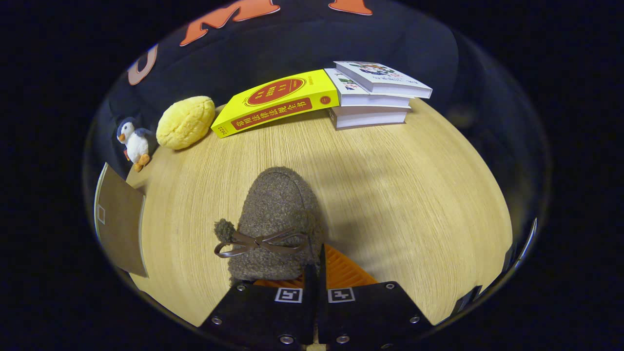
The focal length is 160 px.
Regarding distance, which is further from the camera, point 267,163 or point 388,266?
point 267,163

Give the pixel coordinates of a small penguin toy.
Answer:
(132,142)

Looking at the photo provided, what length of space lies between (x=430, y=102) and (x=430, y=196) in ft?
1.373

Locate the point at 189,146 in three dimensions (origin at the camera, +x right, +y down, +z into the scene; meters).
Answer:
(-0.320, -0.105, 0.303)

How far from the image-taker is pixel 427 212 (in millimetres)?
170

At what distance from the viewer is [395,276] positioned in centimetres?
13.6

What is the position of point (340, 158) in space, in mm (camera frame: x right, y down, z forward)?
(36, -40, 232)

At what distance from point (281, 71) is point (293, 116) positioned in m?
0.271

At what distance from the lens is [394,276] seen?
0.447 ft

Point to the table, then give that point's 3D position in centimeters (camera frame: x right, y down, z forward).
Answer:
[389,185], at (9.9, 0.5, 19.9)

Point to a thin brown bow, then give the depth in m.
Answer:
(258, 244), 0.105 m

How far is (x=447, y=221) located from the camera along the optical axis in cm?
15.7

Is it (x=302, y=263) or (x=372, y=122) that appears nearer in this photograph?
(x=302, y=263)

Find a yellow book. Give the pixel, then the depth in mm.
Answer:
[278, 102], 245 mm

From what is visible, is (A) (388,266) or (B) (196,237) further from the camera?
(B) (196,237)

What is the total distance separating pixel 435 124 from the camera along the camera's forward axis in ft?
0.877

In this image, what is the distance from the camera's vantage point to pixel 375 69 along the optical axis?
10.30 inches

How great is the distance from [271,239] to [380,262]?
0.126 meters

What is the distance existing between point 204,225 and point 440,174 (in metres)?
0.375

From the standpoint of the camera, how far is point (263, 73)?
0.382m

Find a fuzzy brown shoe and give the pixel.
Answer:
(278, 214)

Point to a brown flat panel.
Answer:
[120,224]

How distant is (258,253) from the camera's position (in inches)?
3.92
